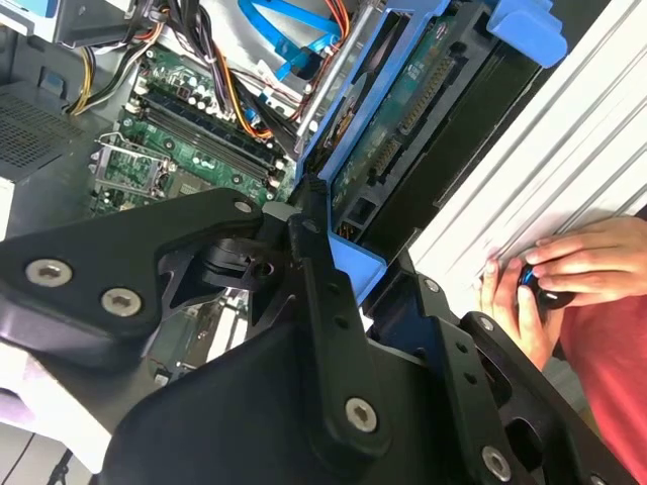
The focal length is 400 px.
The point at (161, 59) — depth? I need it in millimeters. Roughly 363 millimeters
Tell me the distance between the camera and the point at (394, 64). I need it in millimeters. Roughly 130 millimeters
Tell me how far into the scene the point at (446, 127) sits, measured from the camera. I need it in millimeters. Roughly 109 millimeters
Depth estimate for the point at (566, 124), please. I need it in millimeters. Roughly 406 millimeters
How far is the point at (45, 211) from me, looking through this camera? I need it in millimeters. Roughly 346 millimeters
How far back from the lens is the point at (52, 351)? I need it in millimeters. Roughly 61 millimeters
